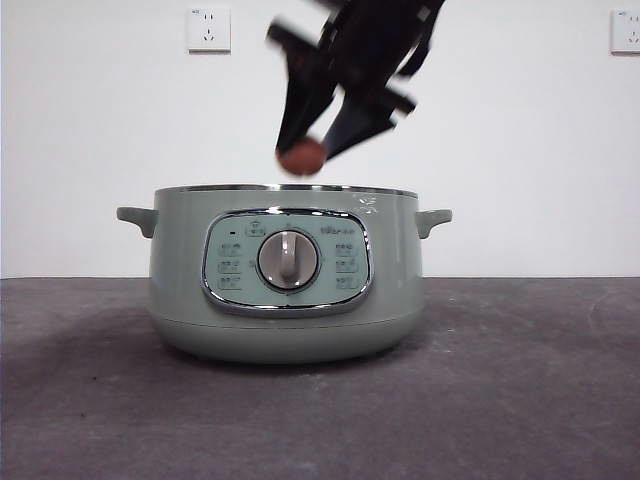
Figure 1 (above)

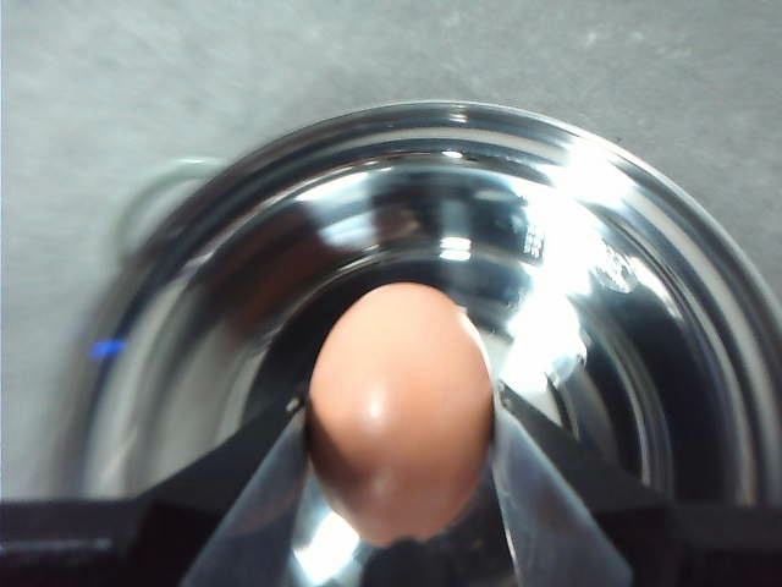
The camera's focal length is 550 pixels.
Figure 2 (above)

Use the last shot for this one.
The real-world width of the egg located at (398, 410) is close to 4 centimetres.
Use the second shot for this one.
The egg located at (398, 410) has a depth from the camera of 11 centimetres.
